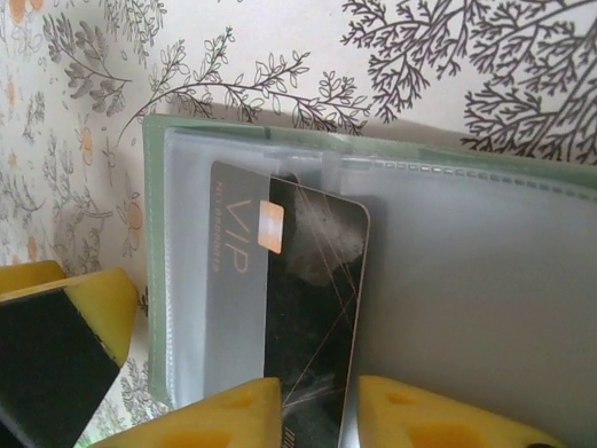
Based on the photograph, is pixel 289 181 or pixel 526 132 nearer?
pixel 526 132

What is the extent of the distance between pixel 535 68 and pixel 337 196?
0.042 meters

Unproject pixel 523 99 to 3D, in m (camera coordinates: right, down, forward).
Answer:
(0.037, -0.021, 0.072)

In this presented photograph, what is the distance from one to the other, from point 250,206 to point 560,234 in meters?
0.071

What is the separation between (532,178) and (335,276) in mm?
43

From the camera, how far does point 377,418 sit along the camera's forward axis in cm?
7.0

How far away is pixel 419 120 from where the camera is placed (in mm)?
86

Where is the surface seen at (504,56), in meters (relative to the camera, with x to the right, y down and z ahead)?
(0.035, -0.028, 0.074)

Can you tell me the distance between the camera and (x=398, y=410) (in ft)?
0.239

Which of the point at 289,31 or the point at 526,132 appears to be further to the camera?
the point at 289,31

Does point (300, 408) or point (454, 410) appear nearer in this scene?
point (454, 410)

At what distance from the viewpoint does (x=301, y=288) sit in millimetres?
101

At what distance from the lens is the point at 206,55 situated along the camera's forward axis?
13.6 centimetres

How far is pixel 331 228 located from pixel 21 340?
109 mm

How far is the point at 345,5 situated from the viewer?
0.097 m

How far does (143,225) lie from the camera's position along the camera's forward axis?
0.179 meters

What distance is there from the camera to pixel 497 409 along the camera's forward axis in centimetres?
7.5

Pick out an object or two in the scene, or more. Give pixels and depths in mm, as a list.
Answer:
- card holder (494,296): 72 mm
